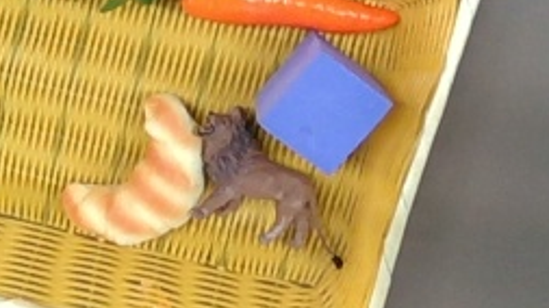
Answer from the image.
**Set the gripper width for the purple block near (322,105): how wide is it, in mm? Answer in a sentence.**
The purple block near (322,105) is roughly 69 mm across.

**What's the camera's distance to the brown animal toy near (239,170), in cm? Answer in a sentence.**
The camera is separated from the brown animal toy near (239,170) by 57.6 cm.

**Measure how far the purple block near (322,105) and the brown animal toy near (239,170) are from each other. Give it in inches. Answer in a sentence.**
The Euclidean distance from the purple block near (322,105) to the brown animal toy near (239,170) measures 3.2 in.

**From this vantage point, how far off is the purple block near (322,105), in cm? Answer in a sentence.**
The distance from the camera to the purple block near (322,105) is 53.5 cm.

